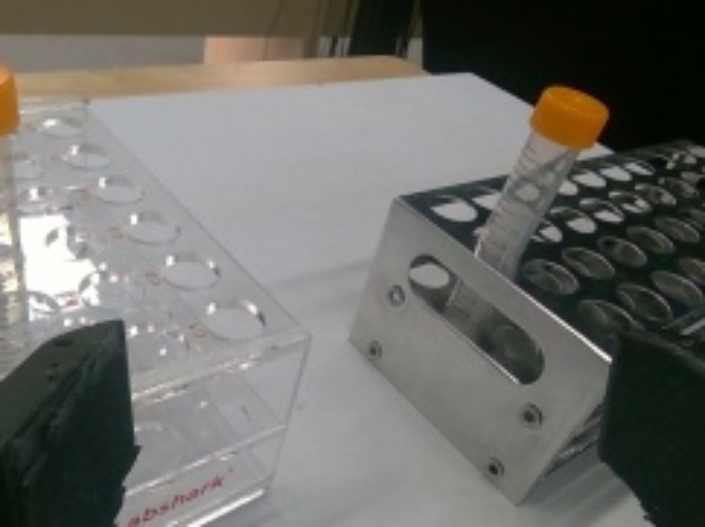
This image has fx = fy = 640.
Does moving the orange cap at pixel (572,115) to the image centre require decreasing its x-coordinate?
Yes

To slide the orange cap at pixel (572,115) away from the centre of the photo, which side of it should I push, left or right?
Left

